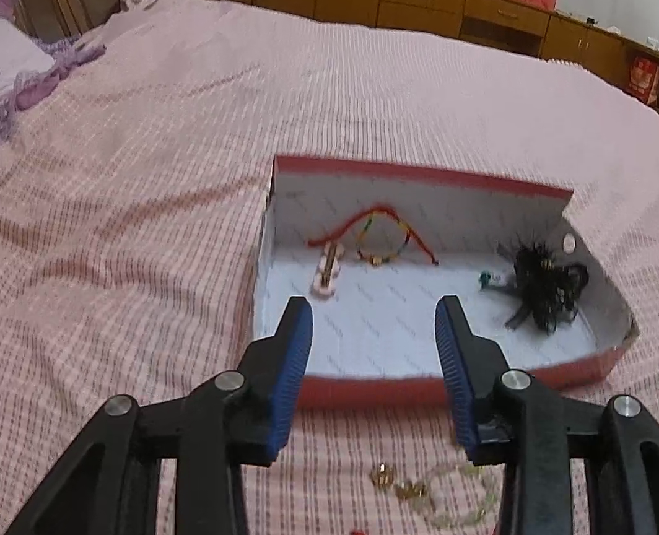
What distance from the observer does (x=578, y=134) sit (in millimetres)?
598

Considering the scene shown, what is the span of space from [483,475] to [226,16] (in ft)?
3.901

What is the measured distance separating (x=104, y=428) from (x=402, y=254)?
0.288 meters

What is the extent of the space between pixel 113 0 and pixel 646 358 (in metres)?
1.486

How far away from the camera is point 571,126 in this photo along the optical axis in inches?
24.55

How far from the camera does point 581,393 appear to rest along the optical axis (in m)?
0.225

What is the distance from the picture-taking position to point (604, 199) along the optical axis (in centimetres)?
42.5

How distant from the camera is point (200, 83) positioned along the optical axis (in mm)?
596

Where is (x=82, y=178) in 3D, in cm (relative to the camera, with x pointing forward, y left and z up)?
(34.8, 27.5, 8.7)

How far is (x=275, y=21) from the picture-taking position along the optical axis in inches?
37.32

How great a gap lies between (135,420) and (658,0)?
3.021 m

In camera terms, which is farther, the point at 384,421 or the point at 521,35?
the point at 521,35

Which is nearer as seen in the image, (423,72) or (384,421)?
(384,421)

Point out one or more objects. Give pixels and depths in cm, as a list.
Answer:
- pink bedspread (129, 254): 28.8 cm

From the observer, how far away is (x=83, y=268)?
271 mm

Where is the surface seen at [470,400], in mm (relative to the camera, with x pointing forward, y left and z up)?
(75, -30, -30)

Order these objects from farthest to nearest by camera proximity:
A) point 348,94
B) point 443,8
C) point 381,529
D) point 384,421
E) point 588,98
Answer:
point 443,8 > point 588,98 > point 348,94 > point 384,421 > point 381,529

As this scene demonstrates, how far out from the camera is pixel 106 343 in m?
0.223
